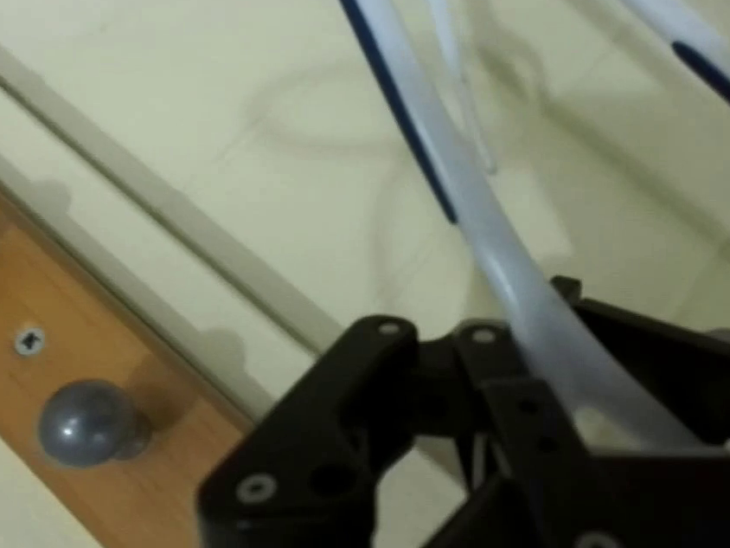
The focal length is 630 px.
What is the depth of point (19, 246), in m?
0.19
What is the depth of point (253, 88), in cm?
26.0
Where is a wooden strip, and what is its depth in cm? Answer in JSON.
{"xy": [19, 289], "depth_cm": 18.1}
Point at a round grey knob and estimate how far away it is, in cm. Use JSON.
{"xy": [92, 432], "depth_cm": 14.3}
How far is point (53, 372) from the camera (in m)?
0.17
